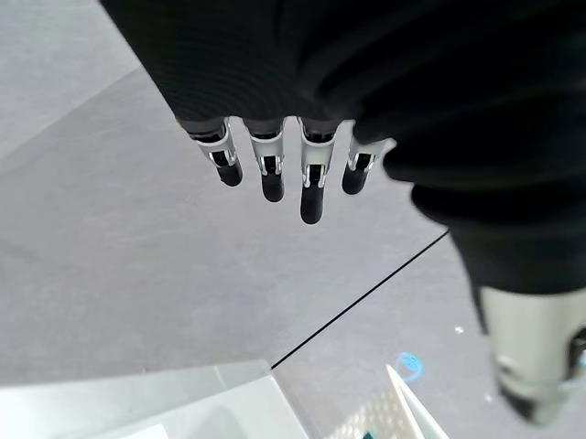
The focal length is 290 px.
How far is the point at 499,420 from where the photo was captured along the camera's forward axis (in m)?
0.511

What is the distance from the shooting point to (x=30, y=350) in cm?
60.2

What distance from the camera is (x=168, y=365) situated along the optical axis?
0.580 metres

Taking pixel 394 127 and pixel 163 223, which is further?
pixel 163 223

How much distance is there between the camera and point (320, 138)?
132 millimetres

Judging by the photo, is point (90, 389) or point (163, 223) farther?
point (163, 223)

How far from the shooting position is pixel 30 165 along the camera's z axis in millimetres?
767

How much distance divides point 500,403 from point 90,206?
3.201ft

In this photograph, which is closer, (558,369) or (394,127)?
(394,127)

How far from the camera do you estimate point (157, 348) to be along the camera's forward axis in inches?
23.29

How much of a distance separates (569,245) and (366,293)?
54.6 cm

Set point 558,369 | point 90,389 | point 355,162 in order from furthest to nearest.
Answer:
point 90,389
point 355,162
point 558,369

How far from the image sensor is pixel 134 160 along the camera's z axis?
0.754m

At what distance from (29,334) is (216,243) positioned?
43.7 cm

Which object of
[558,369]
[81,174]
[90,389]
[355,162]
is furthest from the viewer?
[81,174]

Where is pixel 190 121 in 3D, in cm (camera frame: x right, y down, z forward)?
(-3.6, -3.8, 9.4)

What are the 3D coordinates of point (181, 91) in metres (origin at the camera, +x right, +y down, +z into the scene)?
(-0.032, -0.039, 0.077)

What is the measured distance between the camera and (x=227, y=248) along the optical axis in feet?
2.145

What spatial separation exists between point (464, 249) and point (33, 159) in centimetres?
105.2

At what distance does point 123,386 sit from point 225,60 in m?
0.242

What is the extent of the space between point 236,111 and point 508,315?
0.346ft

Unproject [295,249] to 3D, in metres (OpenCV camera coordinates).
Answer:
(-0.010, 0.030, 0.640)

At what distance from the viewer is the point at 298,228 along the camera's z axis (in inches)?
25.78
